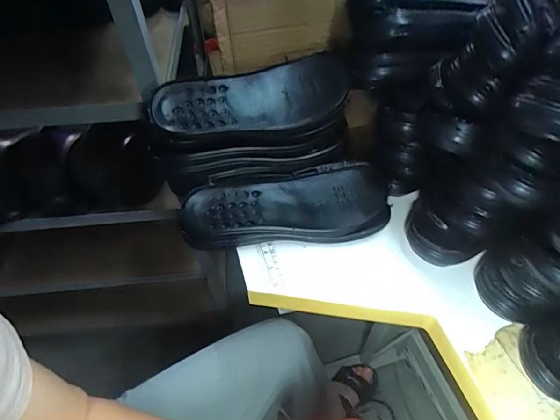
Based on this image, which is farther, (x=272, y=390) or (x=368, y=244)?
(x=272, y=390)

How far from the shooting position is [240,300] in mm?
1120

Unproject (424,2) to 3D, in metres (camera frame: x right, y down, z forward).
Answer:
(0.192, -0.276, 0.494)

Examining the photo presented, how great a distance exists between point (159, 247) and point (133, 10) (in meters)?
0.593

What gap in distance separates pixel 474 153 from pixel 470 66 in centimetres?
9.3

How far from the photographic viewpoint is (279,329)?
24.67 inches

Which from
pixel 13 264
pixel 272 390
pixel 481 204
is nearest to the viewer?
pixel 481 204

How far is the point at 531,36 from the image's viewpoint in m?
0.344

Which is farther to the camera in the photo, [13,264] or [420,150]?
[13,264]

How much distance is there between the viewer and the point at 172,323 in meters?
1.156

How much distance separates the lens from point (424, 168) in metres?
0.526

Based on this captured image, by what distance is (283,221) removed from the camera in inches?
19.21

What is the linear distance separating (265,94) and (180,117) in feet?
0.415

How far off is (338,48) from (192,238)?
361mm

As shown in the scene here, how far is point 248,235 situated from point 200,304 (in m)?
0.726

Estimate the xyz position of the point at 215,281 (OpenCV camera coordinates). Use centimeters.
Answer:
(-18.9, 21.2, 110.0)

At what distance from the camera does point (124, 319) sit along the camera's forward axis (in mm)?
1153

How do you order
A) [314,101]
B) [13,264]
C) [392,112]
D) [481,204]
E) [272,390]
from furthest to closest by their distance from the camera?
[13,264] > [272,390] > [314,101] > [392,112] > [481,204]

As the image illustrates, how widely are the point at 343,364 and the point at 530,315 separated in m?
0.764

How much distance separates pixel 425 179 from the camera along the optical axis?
1.764 feet

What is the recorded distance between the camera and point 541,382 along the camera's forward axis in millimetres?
374

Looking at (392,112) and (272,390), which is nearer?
(392,112)

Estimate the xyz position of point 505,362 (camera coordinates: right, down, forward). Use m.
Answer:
(0.248, 0.167, 0.408)
